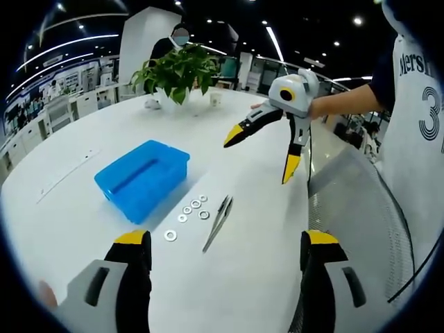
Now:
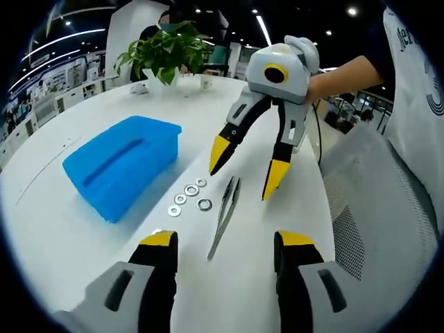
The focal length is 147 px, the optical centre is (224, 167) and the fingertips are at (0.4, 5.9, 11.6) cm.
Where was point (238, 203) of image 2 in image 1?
[229, 216]
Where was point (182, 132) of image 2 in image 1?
[190, 159]
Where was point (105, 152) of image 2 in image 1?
[128, 169]
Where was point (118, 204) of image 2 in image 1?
[142, 210]
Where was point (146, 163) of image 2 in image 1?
[162, 182]
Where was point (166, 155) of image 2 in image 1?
[177, 176]
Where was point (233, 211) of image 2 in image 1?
[224, 221]
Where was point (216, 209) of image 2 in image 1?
[212, 219]
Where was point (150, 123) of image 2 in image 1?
[164, 148]
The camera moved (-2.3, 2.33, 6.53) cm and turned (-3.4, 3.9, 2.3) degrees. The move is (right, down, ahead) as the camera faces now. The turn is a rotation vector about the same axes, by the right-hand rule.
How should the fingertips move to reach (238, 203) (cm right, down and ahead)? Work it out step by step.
Match in image 1: (229, 216)
Lens distortion: small
Corrected for the turn = (229, 216) rotated by (3.4, -3.9, -2.3) degrees = (221, 206)
Disparity in x = 221 - 238 = -17 px
Pixels from centre = 221 - 224 = -3 px
Depth = (focal length * move right - pixels from centre * move ahead) / disparity = (147 * (-2.3) - (-3) * 6.53) / (-17) = (-338.1 - (-19.59)) / (-17) = -318.51 / (-17) = 18.7 cm
Right of the camera: about 1.8 cm
Down from the camera: about 4.8 cm
Offset = (right, down, depth) - fingertips = (1.8, 4.8, 18.7) - (0.4, 5.9, 11.6) = (1.4, -1.1, 7.1) cm
Is that point where the fingertips would close? no
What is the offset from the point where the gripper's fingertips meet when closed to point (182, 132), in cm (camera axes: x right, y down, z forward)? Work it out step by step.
Match in image 1: (190, 159)
Lens distortion: too large to triangulate
Depth: about 30.3 cm
Right of the camera: about -9.0 cm
Down from the camera: about -7.5 cm
Offset = (right, down, depth) - fingertips = (-9.0, -7.5, 30.3) - (0.4, 5.9, 11.6) = (-9.4, -13.4, 18.7) cm
Is that point where the fingertips would close? no
